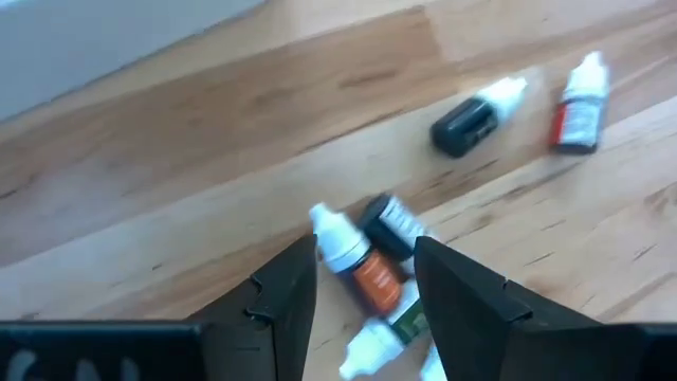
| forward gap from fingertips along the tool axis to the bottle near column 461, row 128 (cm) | 5 |
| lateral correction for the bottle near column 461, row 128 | right |
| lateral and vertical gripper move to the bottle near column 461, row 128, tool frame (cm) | 4 to the right and 3 up |
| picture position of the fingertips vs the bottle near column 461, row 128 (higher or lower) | lower |
